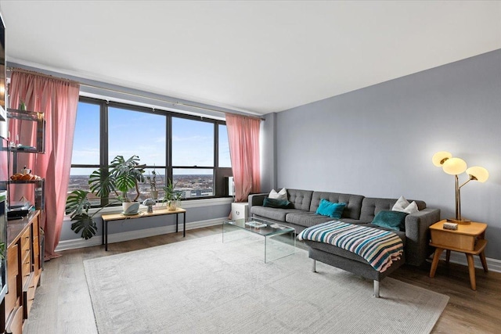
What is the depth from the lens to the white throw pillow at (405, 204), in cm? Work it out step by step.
Opposite edges: (393, 205), (418, 210)
Actual size across the view ≈ 34.7 cm
Size in the image = √((418 - 393)² + (210 - 205)²) = 25 px
Focal length ≈ 240 px
Distance from the camera = focal length × actual size / size in the image = 240 × 34.7 / 25 = 333.1 cm
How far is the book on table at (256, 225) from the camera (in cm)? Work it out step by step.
Opposite edges: (246, 222), (265, 227)
Actual size across the view ≈ 30.2 cm
Size in the image = √((265 - 246)² + (227 - 222)²) = 20 px
Distance from the camera = focal length × actual size / size in the image = 240 × 30.2 / 20 = 362.4 cm
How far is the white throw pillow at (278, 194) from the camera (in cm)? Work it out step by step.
Opposite edges: (268, 193), (287, 193)
Actual size across the view ≈ 37.5 cm
Size in the image = 287 - 268 = 19 px
Distance from the camera = focal length × actual size / size in the image = 240 × 37.5 / 19 = 473.7 cm
